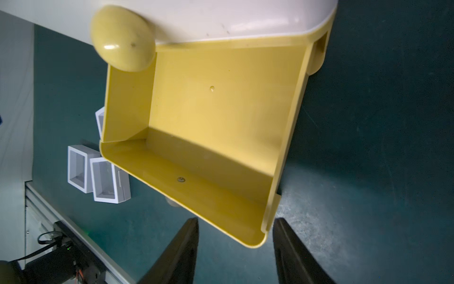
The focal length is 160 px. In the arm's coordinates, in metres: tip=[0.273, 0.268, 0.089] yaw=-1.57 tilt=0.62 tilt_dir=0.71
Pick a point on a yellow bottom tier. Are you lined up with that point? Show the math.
Yellow bottom tier: pixel (208, 110)
Spot straight below the gripper: (266, 193)
Gap right in the picture ≈ -0.063 m
Gap up in the picture ≈ 0.081 m
Picture right, in the arm's axes = (cos(yaw), sin(yaw)) = (cos(-1.57), sin(-1.57)) = (0.001, -1.000)
Picture up, in the arm's axes = (-sin(yaw), cos(yaw)) = (1.000, 0.001)
Move = gap right × picture right + gap up × picture up = -0.063 × (0.001, -1.000) + 0.081 × (1.000, 0.001) = (0.081, 0.063) m
Goal = tip + move = (0.273, 0.268) + (0.081, 0.063) = (0.354, 0.331) m
Length of the move = √(0.081² + 0.063²) = 0.103 m
Lined up (within 0.02 m)? 0.103 ≥ 0.02, so no
